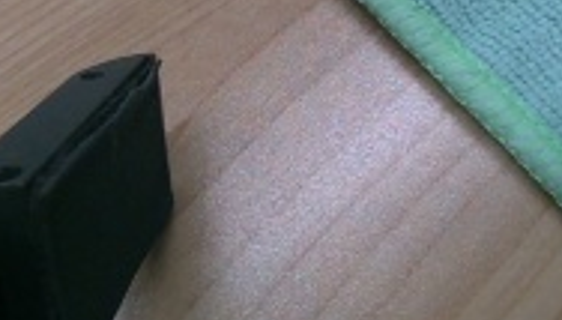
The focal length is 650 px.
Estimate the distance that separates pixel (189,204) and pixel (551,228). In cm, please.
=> I'd say 5.7 cm.
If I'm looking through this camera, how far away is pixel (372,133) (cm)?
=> Around 10.6 cm.
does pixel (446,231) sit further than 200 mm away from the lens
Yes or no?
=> no
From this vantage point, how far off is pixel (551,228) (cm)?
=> It's 9.8 cm away.
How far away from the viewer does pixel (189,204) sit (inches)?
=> Around 4.2 in.
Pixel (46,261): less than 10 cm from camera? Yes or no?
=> yes
